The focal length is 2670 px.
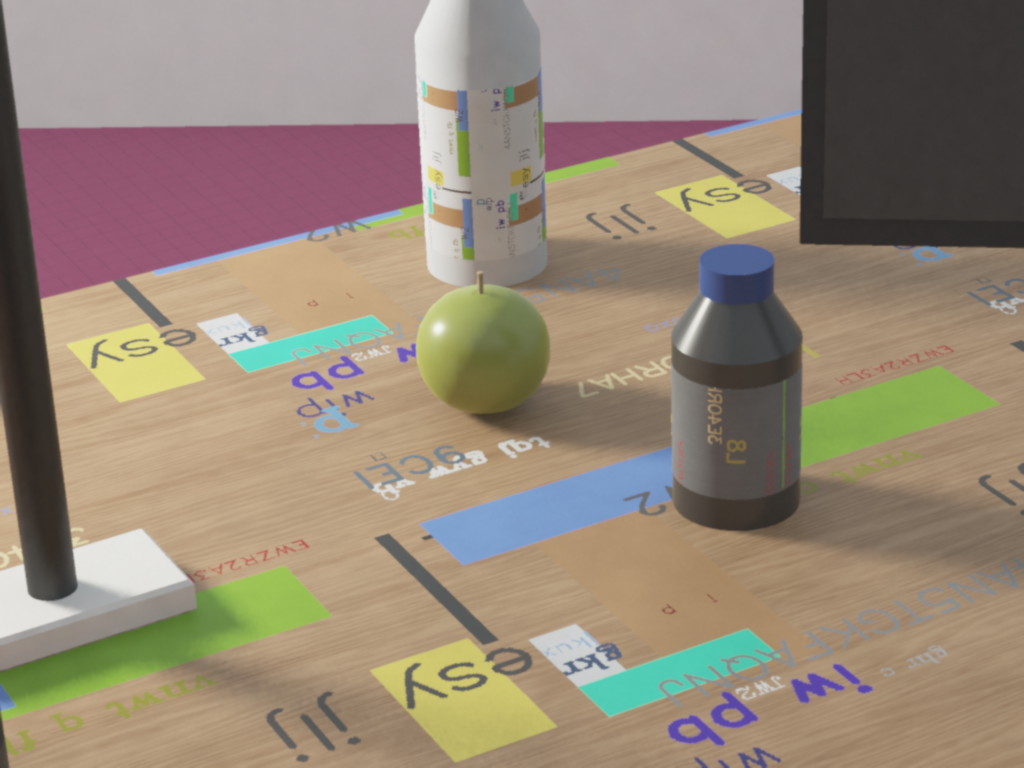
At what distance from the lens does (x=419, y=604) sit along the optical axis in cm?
105.7

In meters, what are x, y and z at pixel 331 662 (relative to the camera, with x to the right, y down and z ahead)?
(-0.069, 0.107, 1.023)

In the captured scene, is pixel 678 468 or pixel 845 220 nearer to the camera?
pixel 845 220

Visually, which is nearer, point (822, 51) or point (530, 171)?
point (822, 51)

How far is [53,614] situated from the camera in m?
1.032

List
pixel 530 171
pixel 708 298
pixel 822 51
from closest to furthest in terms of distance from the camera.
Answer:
pixel 822 51 < pixel 708 298 < pixel 530 171

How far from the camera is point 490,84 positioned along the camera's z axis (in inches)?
49.84

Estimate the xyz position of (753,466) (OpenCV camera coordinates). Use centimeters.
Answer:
(9.8, 3.4, 108.5)

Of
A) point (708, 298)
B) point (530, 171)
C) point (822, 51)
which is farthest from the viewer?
point (530, 171)

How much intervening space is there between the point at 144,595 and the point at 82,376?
0.226m

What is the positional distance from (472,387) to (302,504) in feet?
0.311

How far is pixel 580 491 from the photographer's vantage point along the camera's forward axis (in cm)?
113.3

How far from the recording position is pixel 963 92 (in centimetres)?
99.5

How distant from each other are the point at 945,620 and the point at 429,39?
1.327 ft

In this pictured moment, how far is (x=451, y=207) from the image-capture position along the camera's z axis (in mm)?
1299

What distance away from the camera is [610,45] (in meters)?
3.533

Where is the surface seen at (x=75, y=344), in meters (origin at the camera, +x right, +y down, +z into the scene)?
(-0.208, -0.019, 1.275)

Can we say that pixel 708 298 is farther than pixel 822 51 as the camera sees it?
Yes

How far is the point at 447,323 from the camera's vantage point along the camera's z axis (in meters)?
1.171

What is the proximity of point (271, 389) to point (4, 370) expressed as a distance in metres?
0.244

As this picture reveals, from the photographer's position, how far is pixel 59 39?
11.725ft

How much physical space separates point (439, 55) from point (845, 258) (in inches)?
9.08

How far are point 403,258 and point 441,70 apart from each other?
0.393 ft
